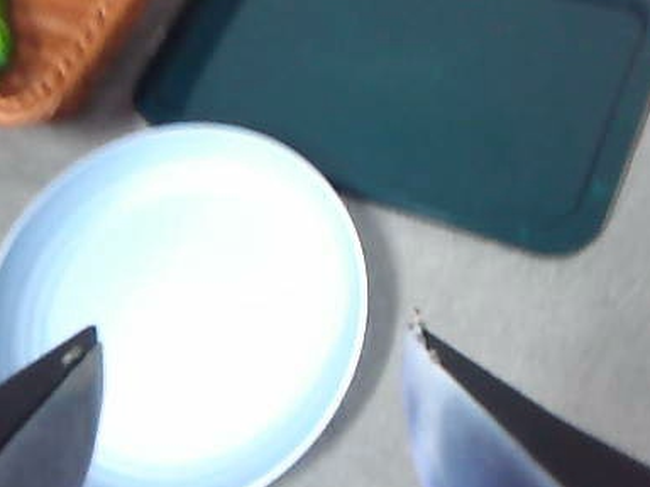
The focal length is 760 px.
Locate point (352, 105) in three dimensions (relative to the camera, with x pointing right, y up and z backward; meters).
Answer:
(0.015, 0.075, -0.412)

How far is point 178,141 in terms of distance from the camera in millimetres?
399

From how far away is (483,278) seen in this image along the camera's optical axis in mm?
369

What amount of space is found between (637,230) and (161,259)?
0.232 metres

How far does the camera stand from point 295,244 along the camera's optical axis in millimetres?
390

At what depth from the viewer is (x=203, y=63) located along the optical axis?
1.445 ft

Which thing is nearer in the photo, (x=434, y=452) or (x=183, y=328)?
(x=434, y=452)

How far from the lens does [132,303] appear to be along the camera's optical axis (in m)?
0.393

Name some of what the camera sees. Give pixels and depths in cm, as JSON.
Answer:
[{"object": "plate", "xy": [175, 313], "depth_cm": 38.7}]

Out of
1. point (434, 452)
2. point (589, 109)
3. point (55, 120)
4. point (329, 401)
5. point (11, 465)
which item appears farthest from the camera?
point (55, 120)

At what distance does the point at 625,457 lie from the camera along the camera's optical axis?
94 mm

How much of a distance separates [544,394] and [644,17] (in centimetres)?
20.3

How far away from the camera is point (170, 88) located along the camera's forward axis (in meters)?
0.437

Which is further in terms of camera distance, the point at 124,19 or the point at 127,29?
the point at 127,29

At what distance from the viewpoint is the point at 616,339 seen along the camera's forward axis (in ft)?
1.154

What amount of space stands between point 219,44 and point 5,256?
173 millimetres

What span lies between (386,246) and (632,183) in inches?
4.66

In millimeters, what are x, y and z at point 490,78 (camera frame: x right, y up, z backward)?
(86, 87, -406)
